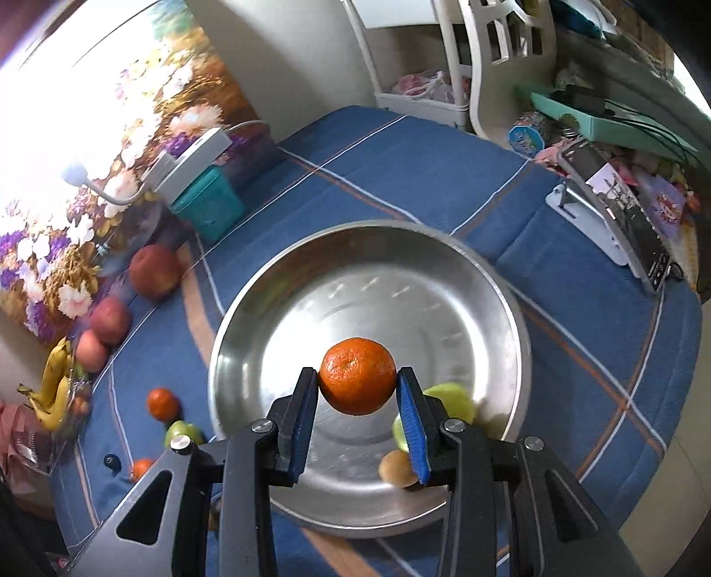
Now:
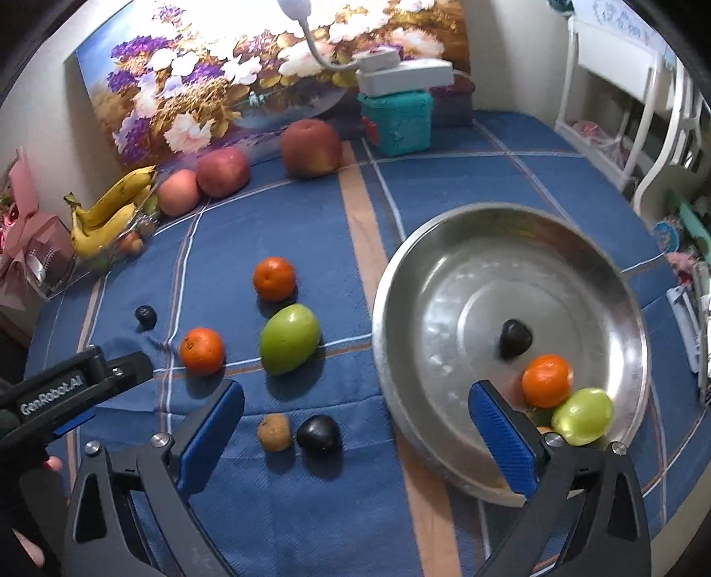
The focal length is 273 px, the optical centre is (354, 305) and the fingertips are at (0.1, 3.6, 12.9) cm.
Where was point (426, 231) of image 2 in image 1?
[230, 317]
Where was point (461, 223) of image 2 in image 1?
[261, 289]
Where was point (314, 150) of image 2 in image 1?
[153, 276]
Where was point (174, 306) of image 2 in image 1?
[124, 447]
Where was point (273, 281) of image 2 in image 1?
[160, 408]
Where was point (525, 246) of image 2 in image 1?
[335, 270]
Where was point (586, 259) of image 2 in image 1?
[402, 244]
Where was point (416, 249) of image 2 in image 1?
[227, 340]
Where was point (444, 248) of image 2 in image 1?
[256, 320]
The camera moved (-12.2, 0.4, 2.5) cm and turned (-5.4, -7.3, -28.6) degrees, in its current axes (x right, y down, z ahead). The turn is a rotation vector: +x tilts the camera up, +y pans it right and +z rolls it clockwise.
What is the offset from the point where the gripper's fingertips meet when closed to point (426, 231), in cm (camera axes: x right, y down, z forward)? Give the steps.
Match in image 1: (230, 317)
Lens distortion: too large to triangulate
Estimated depth: about 20.0 cm
Right of the camera: about 5.5 cm
Down from the camera: about -5.7 cm
From the fingertips = (right, down, depth) - fingertips = (5.5, -5.7, 20.0) - (0.1, 3.6, 12.9) = (5.4, -9.3, 7.1) cm
Between the fingers? no
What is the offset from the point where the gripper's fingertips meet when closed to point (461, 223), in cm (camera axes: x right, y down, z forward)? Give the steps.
Match in image 1: (261, 289)
Lens distortion: too large to triangulate
Estimated depth: about 20.7 cm
Right of the camera: about 8.9 cm
Down from the camera: about -6.8 cm
From the fingertips = (right, down, depth) - fingertips = (8.9, -6.8, 20.7) - (0.1, 3.6, 12.9) = (8.8, -10.4, 7.8) cm
Between the fingers? no
